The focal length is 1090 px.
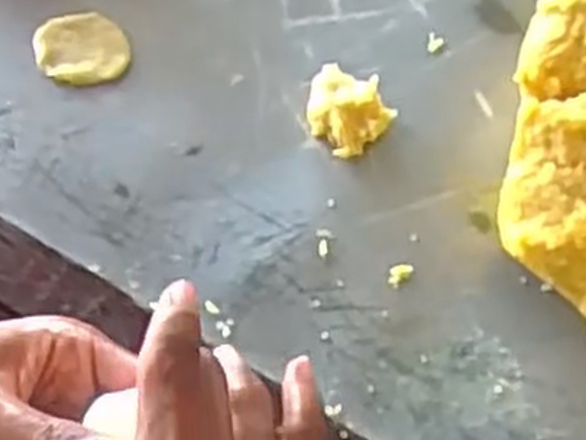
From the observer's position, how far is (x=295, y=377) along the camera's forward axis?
1.212 ft

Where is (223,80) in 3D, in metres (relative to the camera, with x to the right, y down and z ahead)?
(-0.036, -0.070, 0.554)

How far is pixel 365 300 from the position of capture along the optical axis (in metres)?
0.496

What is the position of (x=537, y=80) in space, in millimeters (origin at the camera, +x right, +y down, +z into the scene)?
(107, -61, 501)

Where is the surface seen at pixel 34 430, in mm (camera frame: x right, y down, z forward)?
(-81, 66, 331)

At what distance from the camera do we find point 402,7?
23.11 inches

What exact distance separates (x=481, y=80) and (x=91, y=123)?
0.647 feet

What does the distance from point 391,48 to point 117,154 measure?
15.5cm

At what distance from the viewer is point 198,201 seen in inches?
20.19

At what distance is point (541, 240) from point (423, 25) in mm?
156

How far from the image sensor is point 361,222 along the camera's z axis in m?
0.514

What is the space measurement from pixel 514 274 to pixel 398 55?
5.21 inches

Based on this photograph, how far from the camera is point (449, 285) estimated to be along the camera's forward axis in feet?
1.660

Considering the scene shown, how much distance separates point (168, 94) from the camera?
0.542 meters

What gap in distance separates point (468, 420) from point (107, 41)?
25.8 centimetres

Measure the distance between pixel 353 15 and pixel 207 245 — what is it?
161 mm

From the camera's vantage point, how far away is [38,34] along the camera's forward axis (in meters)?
0.546

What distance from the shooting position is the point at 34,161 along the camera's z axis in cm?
51.3
